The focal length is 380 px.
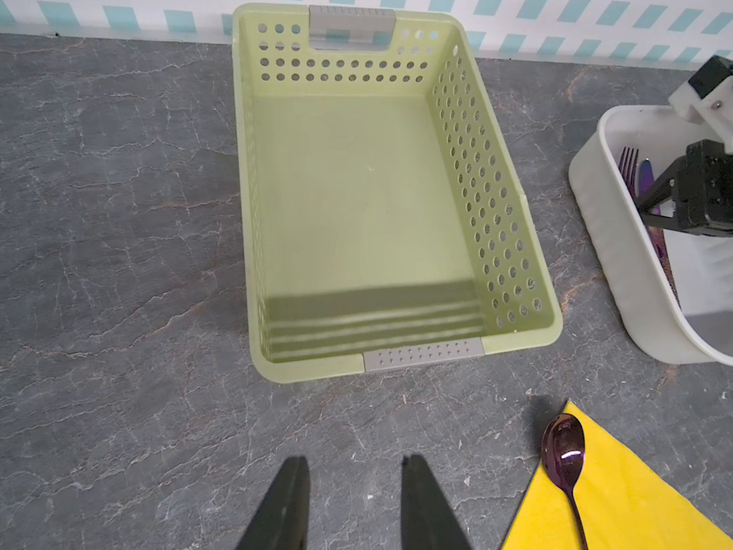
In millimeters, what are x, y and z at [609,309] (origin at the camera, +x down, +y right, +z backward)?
(31, 238, -379)

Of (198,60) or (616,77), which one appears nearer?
(198,60)

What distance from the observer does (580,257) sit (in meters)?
0.394

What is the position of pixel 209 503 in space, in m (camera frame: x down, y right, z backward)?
(0.146, -0.108, -0.259)

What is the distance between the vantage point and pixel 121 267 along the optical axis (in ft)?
0.980

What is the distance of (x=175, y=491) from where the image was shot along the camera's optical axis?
0.843 ft

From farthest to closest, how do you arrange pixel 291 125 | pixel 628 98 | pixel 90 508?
pixel 628 98 > pixel 291 125 > pixel 90 508

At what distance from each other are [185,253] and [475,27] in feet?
1.449

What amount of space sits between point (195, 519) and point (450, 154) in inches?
14.12

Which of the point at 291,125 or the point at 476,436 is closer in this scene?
the point at 476,436

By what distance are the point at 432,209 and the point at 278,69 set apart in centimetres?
19.7

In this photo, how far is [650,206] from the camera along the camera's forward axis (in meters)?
0.400

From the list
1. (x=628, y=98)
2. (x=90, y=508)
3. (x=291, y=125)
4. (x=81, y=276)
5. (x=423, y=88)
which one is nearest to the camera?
(x=90, y=508)

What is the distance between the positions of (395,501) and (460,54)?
362 mm

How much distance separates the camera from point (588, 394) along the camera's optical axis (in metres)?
0.344

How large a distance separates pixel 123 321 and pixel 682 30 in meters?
0.778

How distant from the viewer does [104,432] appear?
10.23 inches

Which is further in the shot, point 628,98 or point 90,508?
point 628,98

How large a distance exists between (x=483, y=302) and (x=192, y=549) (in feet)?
0.920

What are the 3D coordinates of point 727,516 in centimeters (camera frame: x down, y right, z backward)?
(18.9, 30.1, -33.1)

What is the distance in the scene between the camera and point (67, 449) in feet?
0.828

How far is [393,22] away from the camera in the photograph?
343mm

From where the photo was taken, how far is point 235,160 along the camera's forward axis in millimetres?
353
